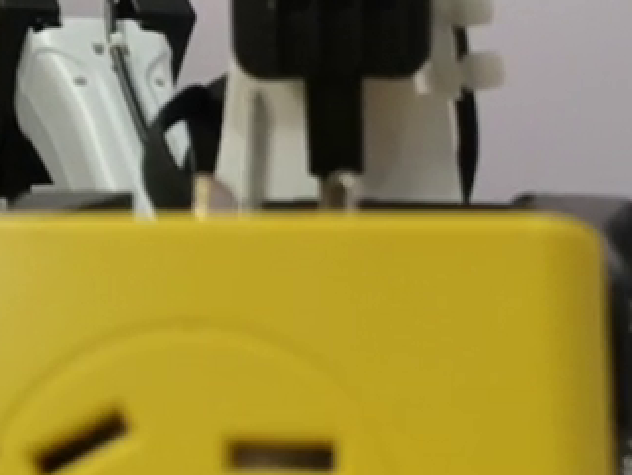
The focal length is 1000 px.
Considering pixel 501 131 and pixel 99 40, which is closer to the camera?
pixel 99 40

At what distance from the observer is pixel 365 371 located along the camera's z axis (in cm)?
6.4

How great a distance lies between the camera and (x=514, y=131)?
68.4cm

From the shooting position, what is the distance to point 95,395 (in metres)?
0.065

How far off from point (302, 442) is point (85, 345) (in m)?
0.016

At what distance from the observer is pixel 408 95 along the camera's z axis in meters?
0.189

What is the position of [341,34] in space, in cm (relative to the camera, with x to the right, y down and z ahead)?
(0.4, -3.5, 17.1)

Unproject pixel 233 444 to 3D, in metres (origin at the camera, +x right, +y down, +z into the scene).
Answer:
(-0.005, 0.013, 0.064)

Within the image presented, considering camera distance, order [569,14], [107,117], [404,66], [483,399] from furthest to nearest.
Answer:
[569,14]
[107,117]
[404,66]
[483,399]

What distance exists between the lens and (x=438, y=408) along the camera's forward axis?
0.207 ft

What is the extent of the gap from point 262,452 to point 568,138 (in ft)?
2.115

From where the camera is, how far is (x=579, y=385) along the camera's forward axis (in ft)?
0.210

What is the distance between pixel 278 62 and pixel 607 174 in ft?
1.801

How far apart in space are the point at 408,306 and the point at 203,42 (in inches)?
26.03

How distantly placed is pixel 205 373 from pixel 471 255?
1.9 centimetres

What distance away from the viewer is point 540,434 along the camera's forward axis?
0.204 feet

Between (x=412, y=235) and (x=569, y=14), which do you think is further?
(x=569, y=14)

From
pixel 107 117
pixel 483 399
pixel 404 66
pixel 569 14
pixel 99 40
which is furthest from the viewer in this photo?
pixel 569 14

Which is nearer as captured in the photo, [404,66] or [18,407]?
[18,407]

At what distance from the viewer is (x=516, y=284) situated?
0.215 ft

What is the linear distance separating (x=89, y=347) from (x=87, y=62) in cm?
35.2

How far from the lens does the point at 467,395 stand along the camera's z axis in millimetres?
63

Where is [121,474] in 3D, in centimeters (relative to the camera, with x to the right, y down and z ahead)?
(-1.3, 1.5, 6.4)
